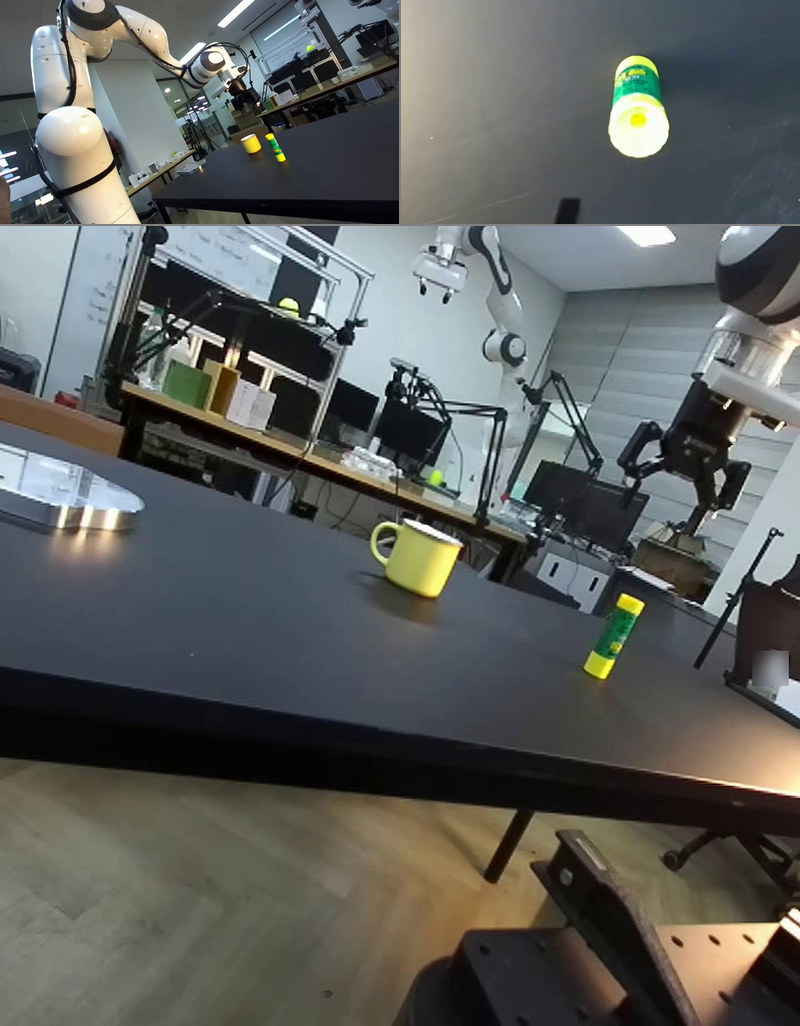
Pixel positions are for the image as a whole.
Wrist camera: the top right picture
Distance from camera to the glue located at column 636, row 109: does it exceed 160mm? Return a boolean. True
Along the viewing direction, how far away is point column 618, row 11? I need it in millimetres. 347mm.
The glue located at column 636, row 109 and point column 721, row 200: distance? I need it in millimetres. 174mm.
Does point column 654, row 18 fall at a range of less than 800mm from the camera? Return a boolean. True
